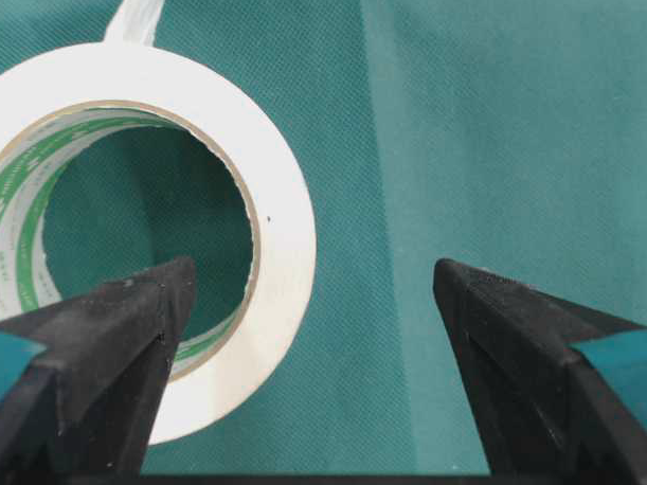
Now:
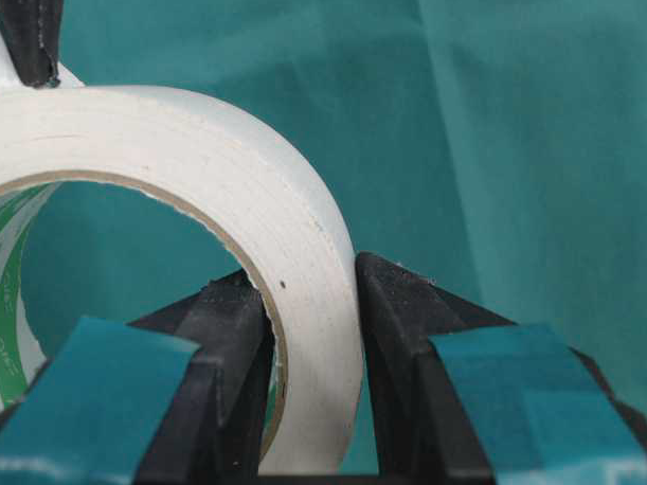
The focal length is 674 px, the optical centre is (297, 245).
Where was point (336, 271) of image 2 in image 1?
moved
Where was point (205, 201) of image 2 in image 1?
moved
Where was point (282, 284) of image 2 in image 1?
moved
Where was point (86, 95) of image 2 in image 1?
moved
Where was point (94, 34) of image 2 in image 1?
out of view
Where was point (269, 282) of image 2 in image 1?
moved
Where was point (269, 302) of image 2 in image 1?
moved
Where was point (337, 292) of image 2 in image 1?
moved
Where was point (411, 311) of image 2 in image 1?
on the gripper
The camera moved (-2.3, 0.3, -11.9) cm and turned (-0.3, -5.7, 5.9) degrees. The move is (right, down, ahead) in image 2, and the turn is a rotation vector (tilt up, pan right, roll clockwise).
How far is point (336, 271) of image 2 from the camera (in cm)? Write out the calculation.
Match in image 1: it moved, so can't triangulate
Depth ≈ 12.4 cm
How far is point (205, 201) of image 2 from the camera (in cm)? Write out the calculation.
Match in image 1: it moved, so can't triangulate
Depth ≈ 12.0 cm
